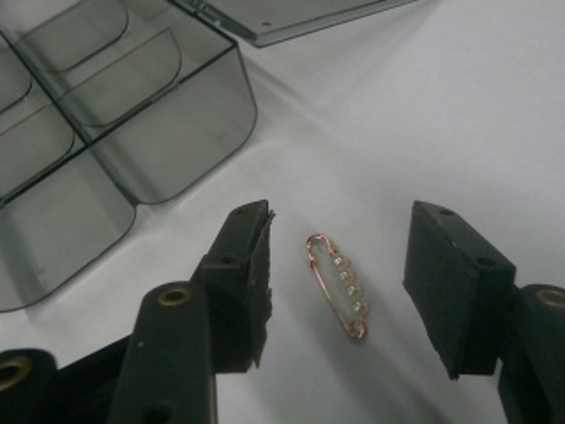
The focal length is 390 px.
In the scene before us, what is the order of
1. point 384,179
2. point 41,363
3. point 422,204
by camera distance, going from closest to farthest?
1. point 41,363
2. point 422,204
3. point 384,179

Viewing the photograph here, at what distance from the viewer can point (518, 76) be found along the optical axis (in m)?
0.158

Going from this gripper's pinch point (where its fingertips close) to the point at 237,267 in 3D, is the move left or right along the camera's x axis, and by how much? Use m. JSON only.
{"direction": "left", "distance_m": 0.023}

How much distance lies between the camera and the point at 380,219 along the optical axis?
0.138 metres

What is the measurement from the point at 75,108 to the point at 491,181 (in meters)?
0.192

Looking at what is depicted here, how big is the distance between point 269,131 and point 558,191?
0.114m

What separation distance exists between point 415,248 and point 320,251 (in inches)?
2.01

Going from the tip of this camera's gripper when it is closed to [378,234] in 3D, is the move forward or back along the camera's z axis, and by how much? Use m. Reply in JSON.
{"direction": "forward", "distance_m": 0.024}

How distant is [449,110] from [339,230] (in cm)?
7.1

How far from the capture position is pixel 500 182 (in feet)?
0.446

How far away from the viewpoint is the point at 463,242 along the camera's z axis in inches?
2.89

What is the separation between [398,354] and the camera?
11.5 cm

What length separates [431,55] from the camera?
17.3cm

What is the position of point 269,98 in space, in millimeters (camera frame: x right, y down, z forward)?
(-6, -53, 179)

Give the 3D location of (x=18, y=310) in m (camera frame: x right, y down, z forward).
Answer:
(-0.097, 0.036, 0.145)

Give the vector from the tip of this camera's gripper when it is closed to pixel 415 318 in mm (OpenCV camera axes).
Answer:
(28, 27, 7)

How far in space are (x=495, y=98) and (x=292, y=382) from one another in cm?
13.7

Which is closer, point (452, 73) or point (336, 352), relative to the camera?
point (336, 352)

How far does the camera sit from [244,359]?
0.238 ft

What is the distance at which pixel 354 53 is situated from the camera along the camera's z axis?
0.183m

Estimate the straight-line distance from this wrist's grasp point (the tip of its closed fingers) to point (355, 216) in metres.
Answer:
0.032

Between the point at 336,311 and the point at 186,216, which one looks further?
the point at 186,216

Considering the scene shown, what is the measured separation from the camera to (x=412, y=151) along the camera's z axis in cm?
15.0

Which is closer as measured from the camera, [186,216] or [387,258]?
[387,258]

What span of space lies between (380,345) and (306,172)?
7.1 centimetres

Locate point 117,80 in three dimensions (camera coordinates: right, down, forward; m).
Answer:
(-0.086, -0.068, 0.203)

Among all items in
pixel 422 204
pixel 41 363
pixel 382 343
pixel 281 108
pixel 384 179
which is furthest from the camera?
pixel 281 108
